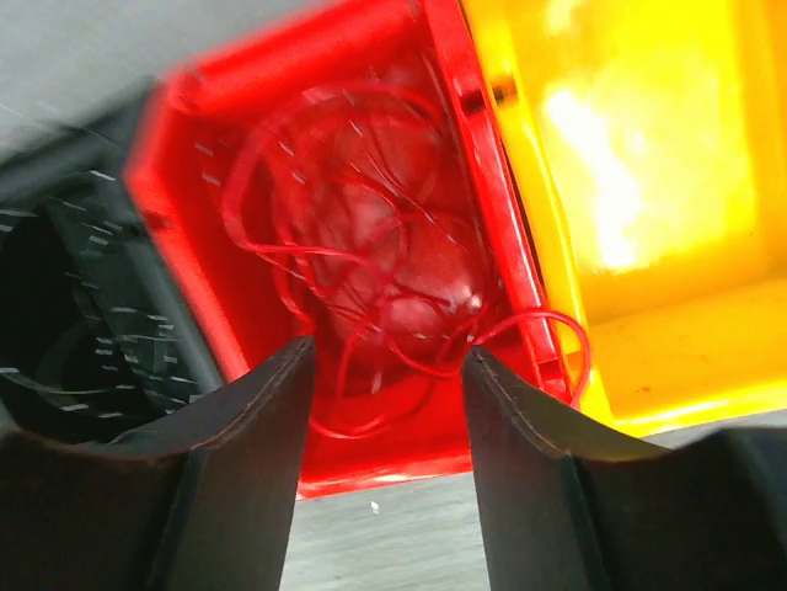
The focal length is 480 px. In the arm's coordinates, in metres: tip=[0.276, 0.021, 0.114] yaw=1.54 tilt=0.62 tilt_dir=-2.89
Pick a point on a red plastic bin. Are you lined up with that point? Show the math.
Red plastic bin: pixel (217, 95)
Spot straight below the gripper: (424, 282)
Offset right in the picture ≈ -0.074 m
Offset up in the picture ≈ 0.080 m
Picture right, in the arm's axes = (cos(yaw), sin(yaw)) = (cos(1.54), sin(1.54)) = (0.031, 1.000)
Picture up, in the arm's axes = (-sin(yaw), cos(yaw)) = (-1.000, 0.031)
Move = offset right · picture right + offset up · picture up = -0.074 · (0.031, 1.000) + 0.080 · (-1.000, 0.031) = (-0.082, -0.072) m
Goal = tip + move = (0.276, 0.021) + (-0.082, -0.072) = (0.194, -0.051) m
Distance to move = √((-0.082)² + (-0.072)²) = 0.109 m
Lined up (within 0.02 m)? 0.109 ≥ 0.02, so no
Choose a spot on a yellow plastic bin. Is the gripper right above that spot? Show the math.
Yellow plastic bin: pixel (641, 110)
Spot straight below the gripper: (424, 282)
Offset right in the picture ≈ 0.088 m
Offset up in the picture ≈ 0.079 m
Picture right, in the arm's axes = (cos(yaw), sin(yaw)) = (cos(1.54), sin(1.54)) = (0.031, 1.000)
Picture up, in the arm's axes = (-sin(yaw), cos(yaw)) = (-1.000, 0.031)
Move = offset right · picture right + offset up · picture up = 0.088 · (0.031, 1.000) + 0.079 · (-1.000, 0.031) = (-0.076, 0.090) m
Goal = tip + move = (0.276, 0.021) + (-0.076, 0.090) = (0.200, 0.111) m
Distance to move = √((-0.076)² + 0.090²) = 0.118 m
Lined up (within 0.02 m)? 0.118 ≥ 0.02, so no
